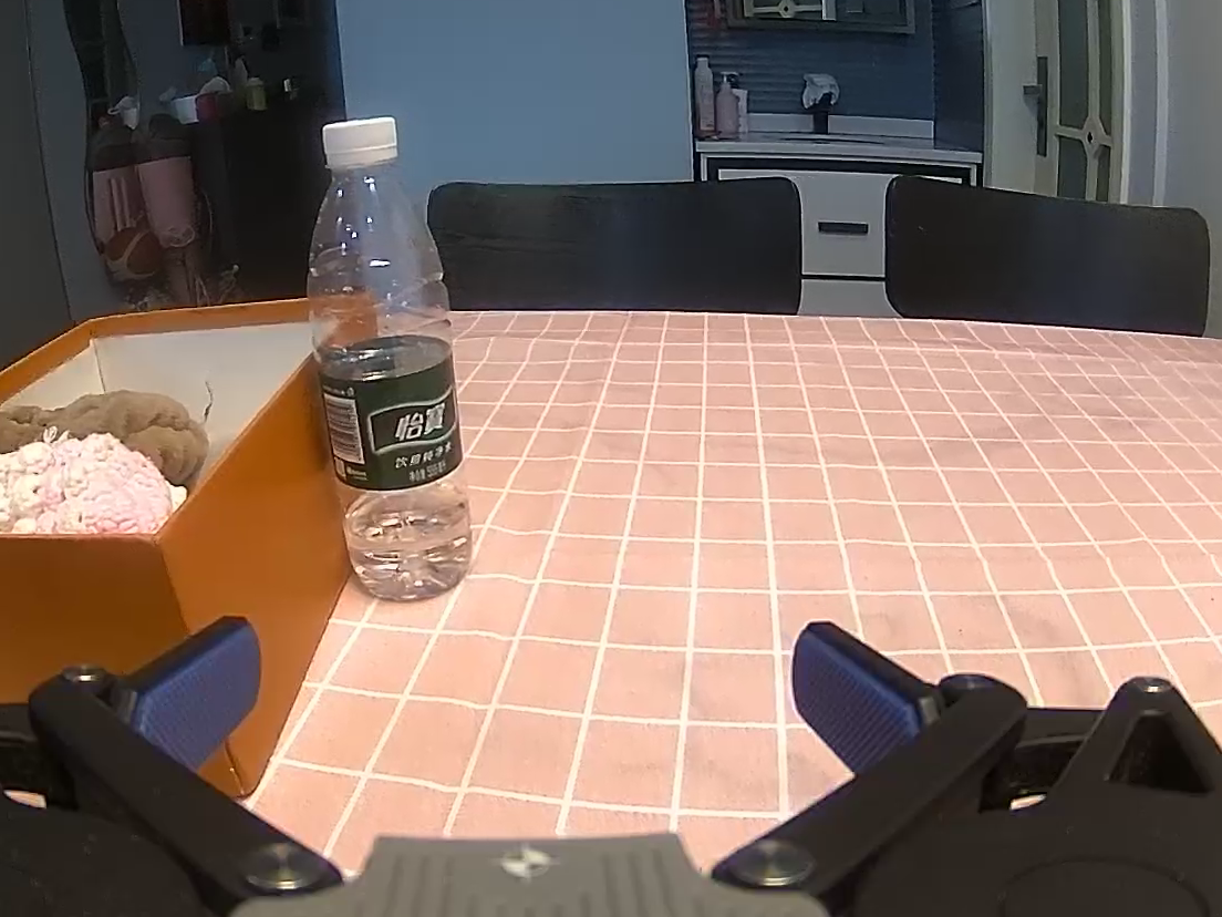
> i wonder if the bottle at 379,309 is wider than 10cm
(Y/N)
N
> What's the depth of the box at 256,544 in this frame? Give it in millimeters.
about 302mm
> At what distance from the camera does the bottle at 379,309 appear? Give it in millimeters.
about 343mm
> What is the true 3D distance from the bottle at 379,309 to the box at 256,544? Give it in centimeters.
about 11.0cm
